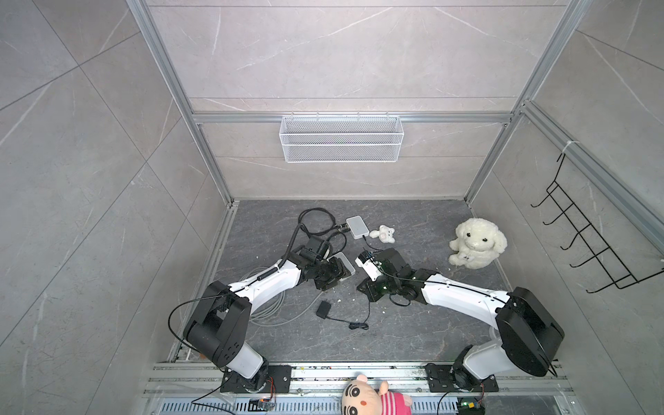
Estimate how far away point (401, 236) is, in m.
1.099
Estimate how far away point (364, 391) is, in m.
0.665
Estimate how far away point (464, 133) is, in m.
1.013
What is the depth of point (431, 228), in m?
1.127
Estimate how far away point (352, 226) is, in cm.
110.8
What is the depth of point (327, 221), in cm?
114.9
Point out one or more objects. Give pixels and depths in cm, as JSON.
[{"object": "large coiled black cable", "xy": [308, 210], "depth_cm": 118.7}, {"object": "small white plush toy", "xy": [384, 233], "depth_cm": 105.2}, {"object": "pink striped cartoon doll", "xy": [362, 395], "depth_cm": 65.9}, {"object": "white wire mesh basket", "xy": [340, 142], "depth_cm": 96.3}, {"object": "large white plush dog", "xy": [477, 244], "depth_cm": 86.9}]
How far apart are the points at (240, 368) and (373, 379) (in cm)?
41.8
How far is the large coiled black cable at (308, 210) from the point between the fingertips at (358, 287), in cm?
47.9
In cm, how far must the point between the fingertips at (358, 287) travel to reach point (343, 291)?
9.6
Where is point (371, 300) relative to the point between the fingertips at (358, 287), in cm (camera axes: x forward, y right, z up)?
-9.9, 3.3, -1.2
